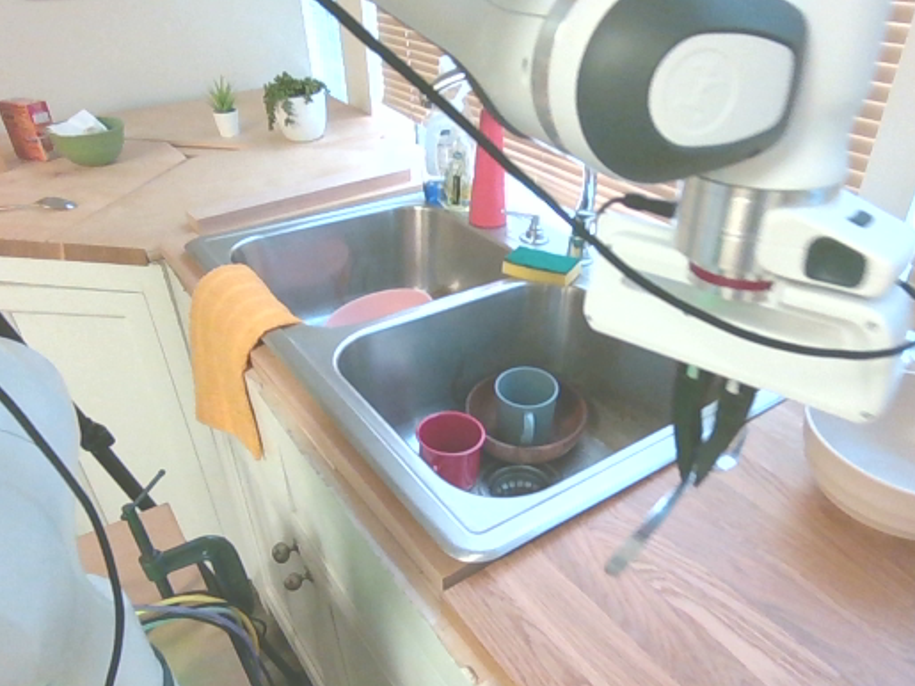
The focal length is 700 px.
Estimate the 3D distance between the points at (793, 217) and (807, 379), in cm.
9.8
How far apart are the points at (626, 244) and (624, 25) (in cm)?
18.1
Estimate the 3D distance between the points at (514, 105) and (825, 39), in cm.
15.4
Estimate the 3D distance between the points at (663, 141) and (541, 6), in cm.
10.5
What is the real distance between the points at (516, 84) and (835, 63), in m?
0.156
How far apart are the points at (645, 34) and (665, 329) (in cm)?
21.2
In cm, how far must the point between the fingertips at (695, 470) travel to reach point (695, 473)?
1.4
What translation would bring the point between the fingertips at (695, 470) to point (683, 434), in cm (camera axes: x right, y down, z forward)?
-1.5, -2.7, -1.9
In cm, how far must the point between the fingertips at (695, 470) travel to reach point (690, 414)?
5.3
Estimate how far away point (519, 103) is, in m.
0.375
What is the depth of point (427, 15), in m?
0.367
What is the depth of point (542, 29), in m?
0.342
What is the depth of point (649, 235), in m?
0.452
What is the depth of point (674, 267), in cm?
44.7
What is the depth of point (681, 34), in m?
0.292
